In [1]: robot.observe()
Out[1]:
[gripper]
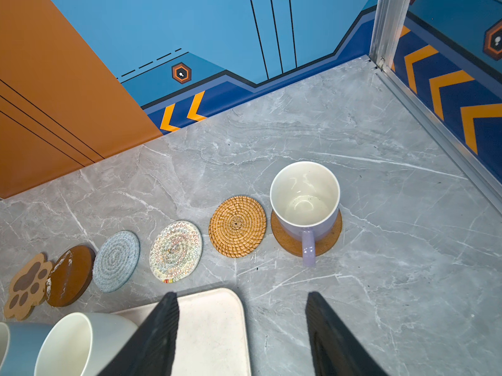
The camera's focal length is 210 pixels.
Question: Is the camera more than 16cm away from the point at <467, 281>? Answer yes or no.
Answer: yes

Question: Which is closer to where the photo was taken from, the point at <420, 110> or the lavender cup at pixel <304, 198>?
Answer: lavender cup at pixel <304, 198>

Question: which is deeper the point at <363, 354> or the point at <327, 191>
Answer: point at <327, 191>

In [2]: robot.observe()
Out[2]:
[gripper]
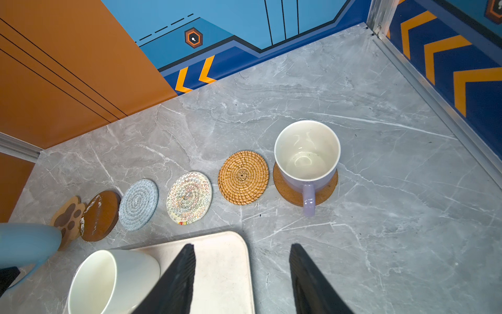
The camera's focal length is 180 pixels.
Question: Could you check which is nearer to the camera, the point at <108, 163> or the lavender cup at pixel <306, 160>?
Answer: lavender cup at pixel <306, 160>

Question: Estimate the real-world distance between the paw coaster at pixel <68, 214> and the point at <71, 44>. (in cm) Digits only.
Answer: 39.7

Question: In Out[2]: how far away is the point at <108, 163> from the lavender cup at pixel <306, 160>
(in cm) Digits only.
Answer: 53.4

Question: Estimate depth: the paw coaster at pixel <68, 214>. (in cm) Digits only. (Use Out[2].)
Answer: 45.9

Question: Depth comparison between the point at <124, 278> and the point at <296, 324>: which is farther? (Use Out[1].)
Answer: point at <124, 278>

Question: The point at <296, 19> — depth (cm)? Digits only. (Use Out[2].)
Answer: 44.5

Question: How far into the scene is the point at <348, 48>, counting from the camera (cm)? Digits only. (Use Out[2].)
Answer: 42.1

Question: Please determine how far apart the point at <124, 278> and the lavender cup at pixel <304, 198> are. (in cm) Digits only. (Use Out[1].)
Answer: 35.2

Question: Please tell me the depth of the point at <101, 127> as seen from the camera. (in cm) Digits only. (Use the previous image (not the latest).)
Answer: 54.2

